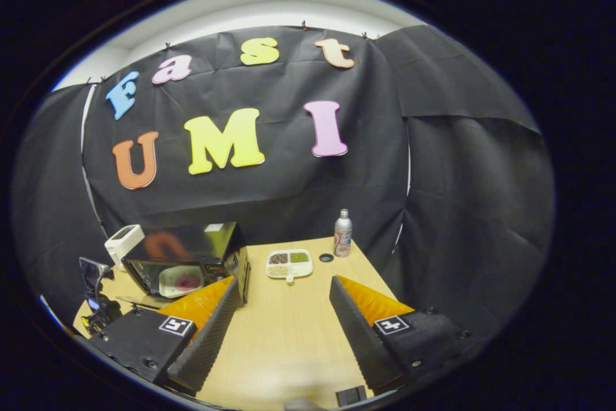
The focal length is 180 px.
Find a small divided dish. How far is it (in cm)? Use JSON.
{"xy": [288, 261], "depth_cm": 63.3}
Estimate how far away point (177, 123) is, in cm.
65.9
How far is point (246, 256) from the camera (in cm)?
59.6
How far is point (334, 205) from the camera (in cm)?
80.6
